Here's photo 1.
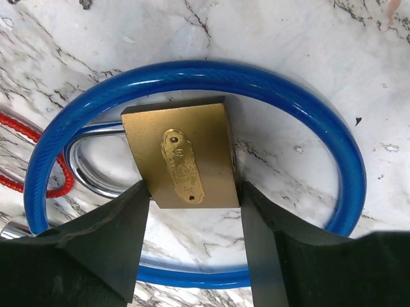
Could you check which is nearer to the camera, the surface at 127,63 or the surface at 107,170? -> surface at 127,63
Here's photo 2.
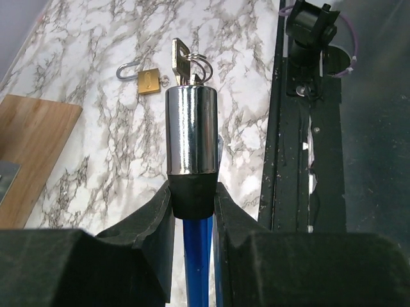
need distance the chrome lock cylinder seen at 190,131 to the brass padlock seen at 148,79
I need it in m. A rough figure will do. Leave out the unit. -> 0.54
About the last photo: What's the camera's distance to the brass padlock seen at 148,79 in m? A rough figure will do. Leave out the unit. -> 0.60
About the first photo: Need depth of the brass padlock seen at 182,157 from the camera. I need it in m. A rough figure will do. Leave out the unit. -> 0.13
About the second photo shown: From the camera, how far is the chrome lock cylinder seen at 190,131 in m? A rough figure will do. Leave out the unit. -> 0.11
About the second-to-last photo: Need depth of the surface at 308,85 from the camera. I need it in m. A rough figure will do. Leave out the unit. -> 0.11
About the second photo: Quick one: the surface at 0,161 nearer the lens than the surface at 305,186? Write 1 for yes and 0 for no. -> 0
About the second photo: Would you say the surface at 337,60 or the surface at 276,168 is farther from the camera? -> surface at 337,60
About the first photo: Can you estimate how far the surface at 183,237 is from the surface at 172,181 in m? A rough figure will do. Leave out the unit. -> 0.07
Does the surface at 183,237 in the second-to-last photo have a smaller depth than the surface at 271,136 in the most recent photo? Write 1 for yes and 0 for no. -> 1
